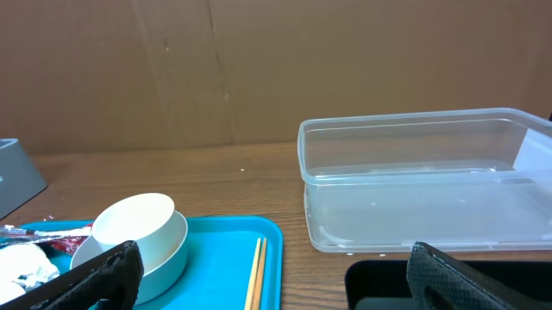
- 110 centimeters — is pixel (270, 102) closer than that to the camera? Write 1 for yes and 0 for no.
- 1
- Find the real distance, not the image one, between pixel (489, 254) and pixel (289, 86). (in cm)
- about 43 centimeters
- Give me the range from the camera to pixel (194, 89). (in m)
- about 0.60 meters
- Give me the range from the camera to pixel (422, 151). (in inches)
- about 18 inches
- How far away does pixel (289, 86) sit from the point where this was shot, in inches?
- about 23 inches
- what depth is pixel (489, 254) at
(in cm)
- about 31 centimeters
